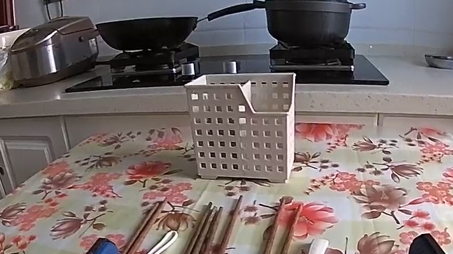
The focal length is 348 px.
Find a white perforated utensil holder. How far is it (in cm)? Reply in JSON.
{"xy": [243, 128], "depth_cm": 48.8}
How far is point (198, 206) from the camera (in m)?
0.458
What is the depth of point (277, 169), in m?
0.504
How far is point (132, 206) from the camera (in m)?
0.460
